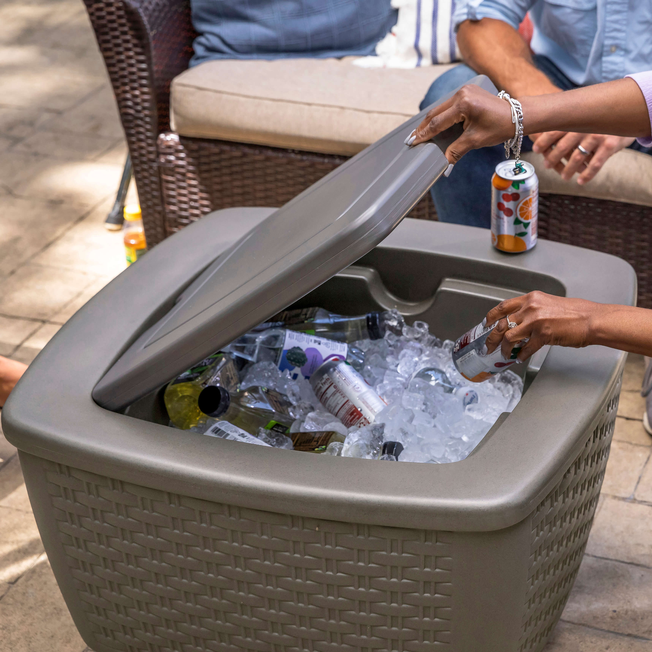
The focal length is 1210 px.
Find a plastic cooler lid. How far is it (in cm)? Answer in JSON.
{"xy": [281, 258], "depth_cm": 132.2}
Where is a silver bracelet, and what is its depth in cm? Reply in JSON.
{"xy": [517, 128], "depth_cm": 155.3}
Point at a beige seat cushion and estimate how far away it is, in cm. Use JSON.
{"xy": [297, 102], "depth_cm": 226.1}
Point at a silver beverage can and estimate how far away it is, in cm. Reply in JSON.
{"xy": [345, 394], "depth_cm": 153.1}
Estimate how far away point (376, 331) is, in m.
1.659
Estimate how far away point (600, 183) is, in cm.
205.6
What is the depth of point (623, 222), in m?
2.105
